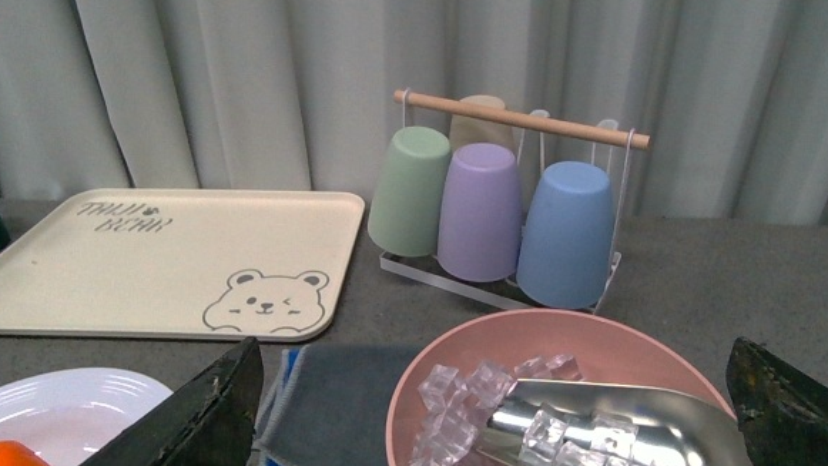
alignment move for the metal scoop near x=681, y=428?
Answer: 127 millimetres to the right and 183 millimetres down in the gripper's frame.
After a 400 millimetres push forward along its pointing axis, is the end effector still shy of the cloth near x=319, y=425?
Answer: No
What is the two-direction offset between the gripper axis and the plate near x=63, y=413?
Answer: To line the gripper up with the plate near x=63, y=413 in its own frame, it should move 289 millimetres to the left and 264 millimetres down.
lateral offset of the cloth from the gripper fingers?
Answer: I'd say 96 millimetres to the left.
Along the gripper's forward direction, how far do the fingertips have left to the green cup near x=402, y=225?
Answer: Roughly 380 millimetres ahead of the tips.
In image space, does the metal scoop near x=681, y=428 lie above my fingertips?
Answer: No.
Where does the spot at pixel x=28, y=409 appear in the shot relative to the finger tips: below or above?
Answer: The spot at pixel x=28, y=409 appears below the finger tips in the shot.
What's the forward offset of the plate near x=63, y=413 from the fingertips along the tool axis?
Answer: Estimated 217 millimetres.
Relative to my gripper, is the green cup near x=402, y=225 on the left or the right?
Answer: Left, I think.
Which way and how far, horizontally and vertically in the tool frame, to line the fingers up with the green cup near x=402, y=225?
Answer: In the end effector's frame, pointing the fingers straight at the green cup near x=402, y=225 calls for a shift of 41 millimetres to the left and 195 millimetres down.
